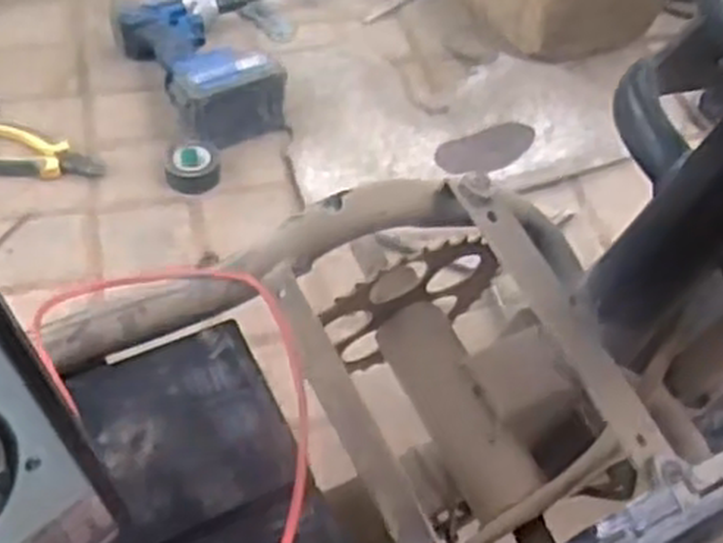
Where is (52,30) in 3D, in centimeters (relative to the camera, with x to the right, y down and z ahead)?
(-36.7, -28.6, 110.7)

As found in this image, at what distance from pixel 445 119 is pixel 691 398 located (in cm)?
52.7

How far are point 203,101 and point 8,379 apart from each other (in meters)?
0.66

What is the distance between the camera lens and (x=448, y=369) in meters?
0.46

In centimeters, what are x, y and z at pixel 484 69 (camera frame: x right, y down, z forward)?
(13.6, -22.2, 101.1)

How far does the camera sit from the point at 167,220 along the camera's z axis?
90.7 cm

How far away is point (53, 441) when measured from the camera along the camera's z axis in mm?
327

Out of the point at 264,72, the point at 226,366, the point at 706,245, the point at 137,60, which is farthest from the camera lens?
the point at 137,60

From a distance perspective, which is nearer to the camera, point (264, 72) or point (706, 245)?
point (706, 245)

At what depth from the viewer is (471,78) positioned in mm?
1015

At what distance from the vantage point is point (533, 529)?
0.45m

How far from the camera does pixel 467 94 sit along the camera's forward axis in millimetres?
1015

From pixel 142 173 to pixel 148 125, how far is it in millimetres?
71

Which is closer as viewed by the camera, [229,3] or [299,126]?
[299,126]

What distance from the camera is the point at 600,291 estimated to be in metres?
0.43

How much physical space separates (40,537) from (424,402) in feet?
0.66

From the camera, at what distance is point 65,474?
0.33 meters

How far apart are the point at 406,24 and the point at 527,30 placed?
16.2 centimetres

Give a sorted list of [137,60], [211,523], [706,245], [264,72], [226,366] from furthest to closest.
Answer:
[137,60]
[264,72]
[226,366]
[211,523]
[706,245]

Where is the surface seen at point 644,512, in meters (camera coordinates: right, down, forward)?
(0.117, 0.099, 0.376)

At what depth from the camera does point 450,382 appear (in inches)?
18.19

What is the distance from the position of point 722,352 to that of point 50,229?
631 millimetres
